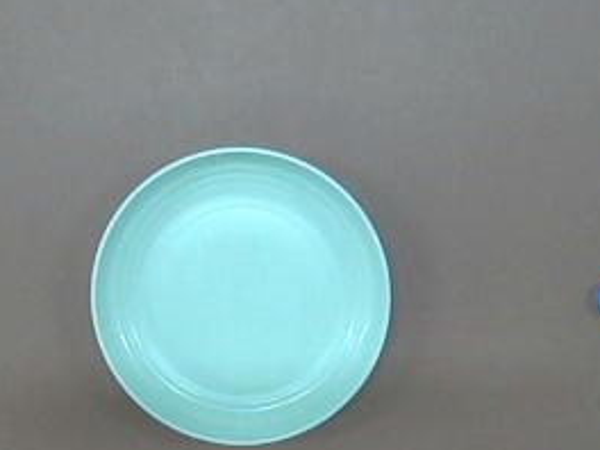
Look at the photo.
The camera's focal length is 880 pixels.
Taking depth into account, what's the distance between point (251, 132) and point (301, 219)? A rough figure will do.
roughly 67 mm
Taking depth into account, what's the distance between point (326, 444) and point (494, 155)? A rough figure will do.
roughly 228 mm
Taking depth into account, what's the distance between point (23, 17) and point (596, 396)? A rough figure will do.
roughly 467 mm
What distance separates point (23, 17) from the camera? A rough figure will do.
roughly 587 mm
Estimate the distance from the camera to point (326, 444). A rough figure will do.
roughly 610 mm
Say the depth of point (251, 132). A rough figure will do.
roughly 598 mm
If I'm looking through this camera, how far away is point (494, 155)? A rough figure will do.
roughly 604 mm
Guess how far point (301, 219) is from the lens. A rough figure will do.
roughly 594 mm
